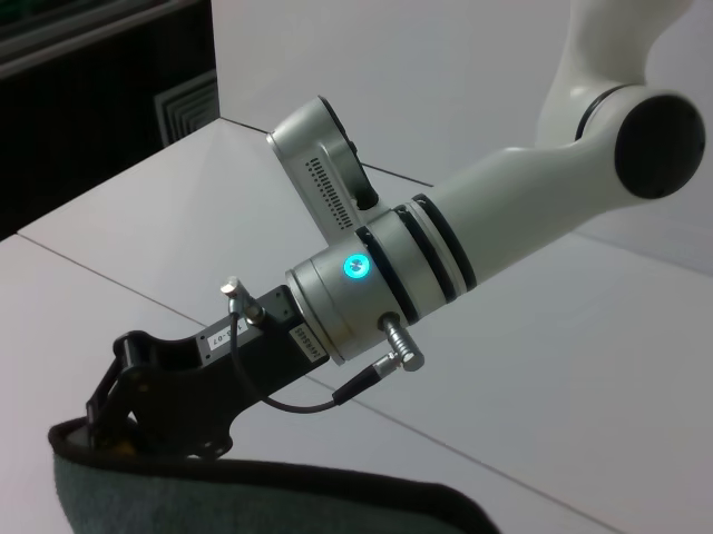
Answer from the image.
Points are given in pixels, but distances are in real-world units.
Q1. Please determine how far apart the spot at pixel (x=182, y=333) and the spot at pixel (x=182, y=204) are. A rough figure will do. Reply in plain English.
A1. Looks like 8 inches.

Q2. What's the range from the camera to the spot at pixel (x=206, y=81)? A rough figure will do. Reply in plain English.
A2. 81 inches, roughly.

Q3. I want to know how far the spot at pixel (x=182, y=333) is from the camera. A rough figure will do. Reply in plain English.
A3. 26 inches from the camera.

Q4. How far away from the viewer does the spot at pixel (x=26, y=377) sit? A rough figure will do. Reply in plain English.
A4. 25 inches, roughly.

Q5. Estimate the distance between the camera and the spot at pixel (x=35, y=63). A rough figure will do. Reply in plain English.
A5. The spot at pixel (x=35, y=63) sits about 60 inches away.

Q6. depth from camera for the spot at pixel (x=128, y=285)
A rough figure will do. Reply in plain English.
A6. It's roughly 28 inches from the lens.

